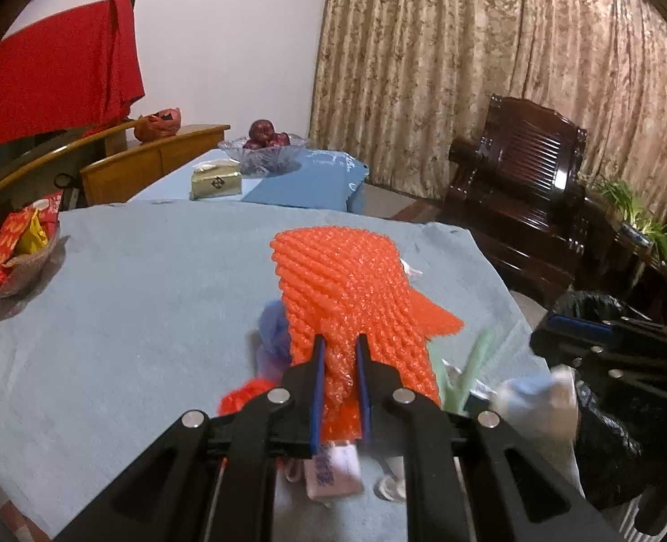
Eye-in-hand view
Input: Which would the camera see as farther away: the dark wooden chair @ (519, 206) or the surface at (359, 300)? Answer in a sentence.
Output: In terms of distance to the camera, between the dark wooden chair @ (519, 206) and the surface at (359, 300) the larger belongs to the dark wooden chair @ (519, 206).
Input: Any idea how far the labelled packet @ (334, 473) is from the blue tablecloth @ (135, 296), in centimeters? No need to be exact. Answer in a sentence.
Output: The estimated distance from the blue tablecloth @ (135, 296) to the labelled packet @ (334, 473) is 32 cm.
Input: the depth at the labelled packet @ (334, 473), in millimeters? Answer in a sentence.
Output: In camera coordinates, the labelled packet @ (334, 473) has a depth of 126 mm.
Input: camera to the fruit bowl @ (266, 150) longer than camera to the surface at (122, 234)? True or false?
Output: true
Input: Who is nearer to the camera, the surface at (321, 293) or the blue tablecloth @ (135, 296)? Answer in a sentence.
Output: Checking the surface at (321, 293) against the blue tablecloth @ (135, 296), the one with less depth is the surface at (321, 293).
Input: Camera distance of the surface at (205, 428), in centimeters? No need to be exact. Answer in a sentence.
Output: Relative to the camera, the surface at (205, 428) sits at a depth of 6 cm.
